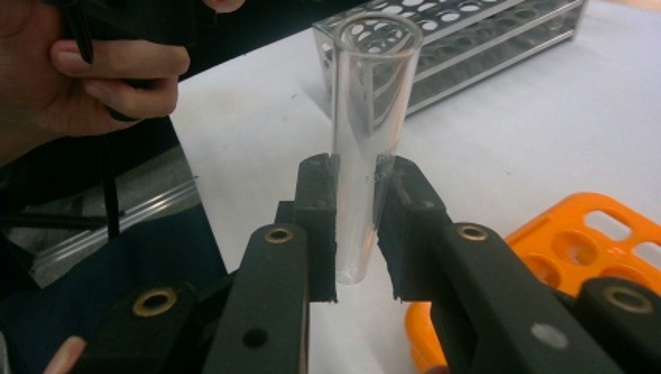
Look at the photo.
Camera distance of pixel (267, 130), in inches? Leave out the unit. 13.6
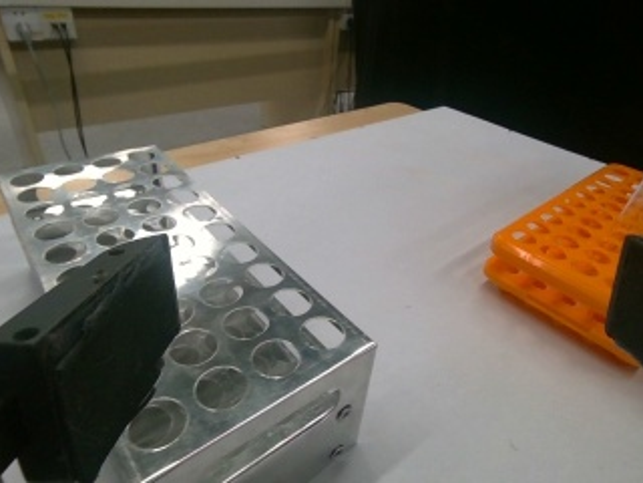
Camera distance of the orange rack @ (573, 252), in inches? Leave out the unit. 11.6
